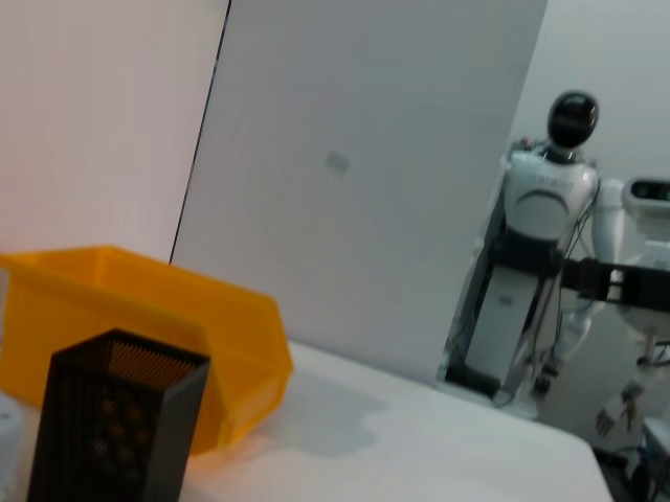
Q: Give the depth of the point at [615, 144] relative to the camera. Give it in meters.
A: Looks like 2.583 m.
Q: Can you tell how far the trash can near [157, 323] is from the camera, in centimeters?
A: It's about 46.7 cm away.
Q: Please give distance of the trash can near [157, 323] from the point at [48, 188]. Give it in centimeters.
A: Around 25.8 cm, point to point.
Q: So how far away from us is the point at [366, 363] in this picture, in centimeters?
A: Looks like 87.4 cm.
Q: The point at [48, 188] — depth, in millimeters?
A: About 639 mm.
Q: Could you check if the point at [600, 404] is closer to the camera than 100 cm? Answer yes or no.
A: No
